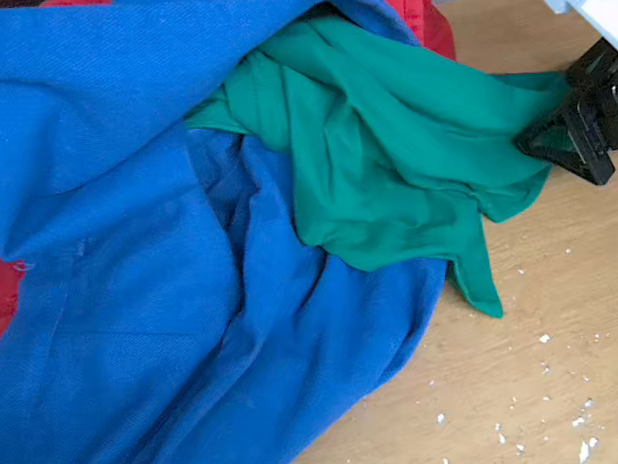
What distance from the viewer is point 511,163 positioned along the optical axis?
0.41 metres

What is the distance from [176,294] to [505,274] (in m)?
0.25

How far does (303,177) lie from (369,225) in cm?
6.1

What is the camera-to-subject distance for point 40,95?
0.32 meters

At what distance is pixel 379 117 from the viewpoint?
0.38 m

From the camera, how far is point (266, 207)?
1.200 ft

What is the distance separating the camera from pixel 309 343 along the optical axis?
35.5 centimetres

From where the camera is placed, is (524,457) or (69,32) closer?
(69,32)

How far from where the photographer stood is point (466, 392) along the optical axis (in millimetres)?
366

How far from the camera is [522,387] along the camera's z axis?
0.37 metres

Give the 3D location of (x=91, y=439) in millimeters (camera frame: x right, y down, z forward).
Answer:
(-130, 118, 322)

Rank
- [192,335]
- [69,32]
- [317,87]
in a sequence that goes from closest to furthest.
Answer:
[69,32]
[192,335]
[317,87]

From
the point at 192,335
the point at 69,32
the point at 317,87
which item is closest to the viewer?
the point at 69,32

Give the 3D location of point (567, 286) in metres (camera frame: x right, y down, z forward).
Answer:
(0.205, 0.041, 0.410)

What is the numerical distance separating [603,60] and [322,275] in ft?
0.74

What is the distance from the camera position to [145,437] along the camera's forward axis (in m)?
0.32

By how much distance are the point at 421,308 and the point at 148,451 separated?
19.9cm

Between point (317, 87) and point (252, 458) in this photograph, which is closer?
point (252, 458)

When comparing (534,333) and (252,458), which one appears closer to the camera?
(252,458)

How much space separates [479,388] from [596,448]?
0.275ft

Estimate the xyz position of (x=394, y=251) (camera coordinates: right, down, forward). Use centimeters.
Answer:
(6.2, 1.4, 37.8)

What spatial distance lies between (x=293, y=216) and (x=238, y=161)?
55 millimetres

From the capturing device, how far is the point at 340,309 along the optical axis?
36.1 cm
